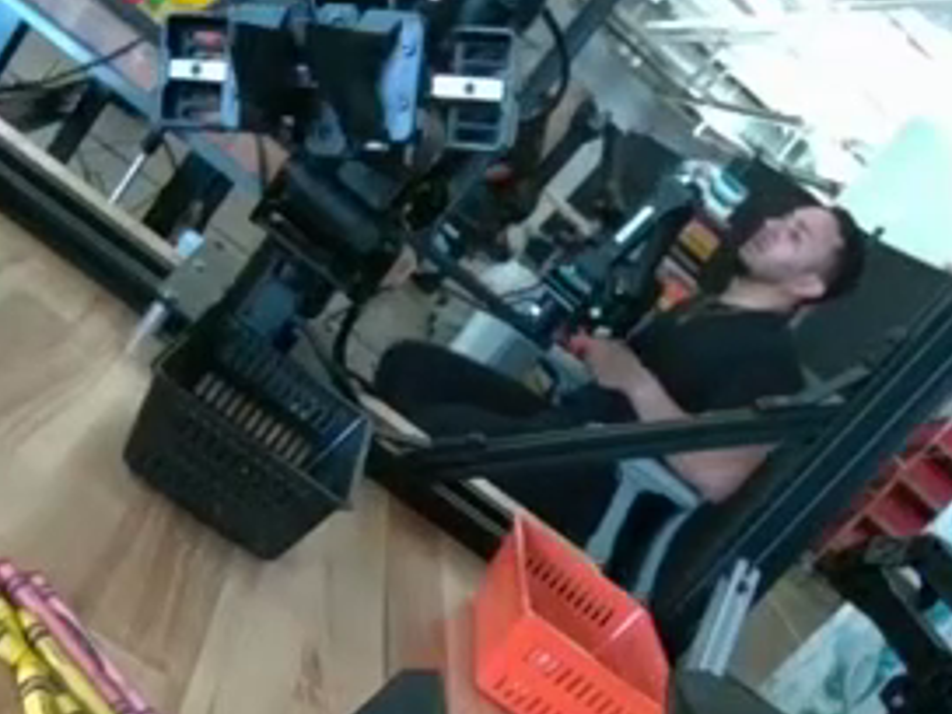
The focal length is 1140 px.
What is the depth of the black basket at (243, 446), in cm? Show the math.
Physical size ≈ 10.4 cm
Edge pixels: (155, 379), (345, 506)
Size in pixels = sqrt((345 - 155)^2 + (506 - 379)^2) = 229 px
Distance from the camera = focal length * physical size / size in pixels = 1140 * 10.4 / 229 = 51.8 cm
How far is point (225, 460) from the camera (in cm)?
53.1
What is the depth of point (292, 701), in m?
0.47
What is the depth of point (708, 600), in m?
0.80
